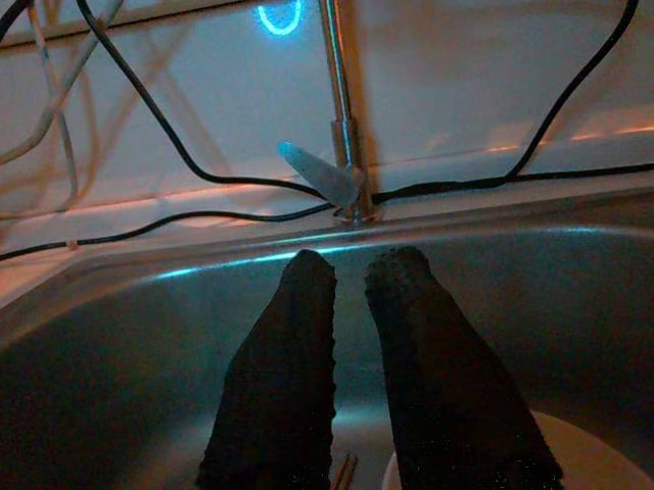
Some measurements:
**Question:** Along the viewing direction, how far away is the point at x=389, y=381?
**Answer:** approx. 7.9 centimetres

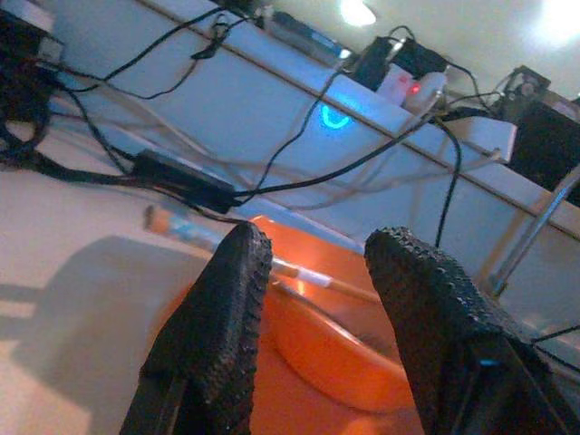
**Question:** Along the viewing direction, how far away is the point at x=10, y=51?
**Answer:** approx. 37.6 centimetres

